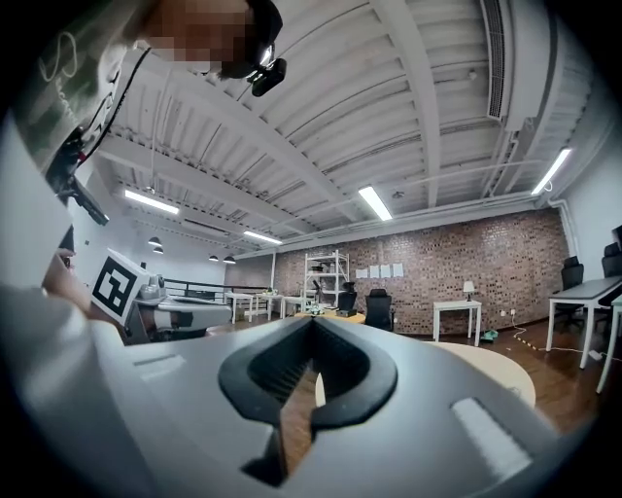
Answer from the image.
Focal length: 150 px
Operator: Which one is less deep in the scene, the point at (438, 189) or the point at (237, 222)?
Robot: point at (438, 189)
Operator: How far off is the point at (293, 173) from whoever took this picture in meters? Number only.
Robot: 2.31
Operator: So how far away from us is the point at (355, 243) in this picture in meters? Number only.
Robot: 3.79
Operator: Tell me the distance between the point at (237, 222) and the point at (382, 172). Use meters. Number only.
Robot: 4.20
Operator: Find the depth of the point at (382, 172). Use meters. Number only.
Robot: 2.17
